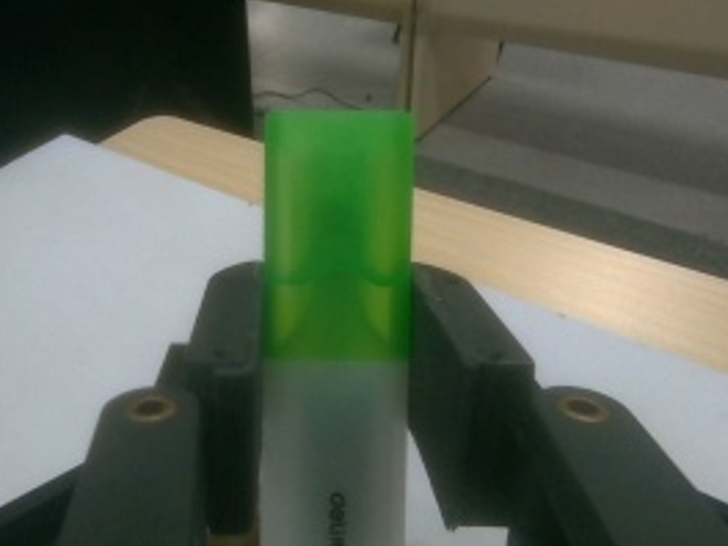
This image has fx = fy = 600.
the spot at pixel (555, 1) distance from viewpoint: 1.40 meters
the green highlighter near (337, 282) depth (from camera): 0.08 meters
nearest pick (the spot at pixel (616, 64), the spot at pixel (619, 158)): the spot at pixel (619, 158)
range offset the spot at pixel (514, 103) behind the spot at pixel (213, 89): 0.76 meters
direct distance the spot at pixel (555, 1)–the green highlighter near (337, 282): 1.52 meters
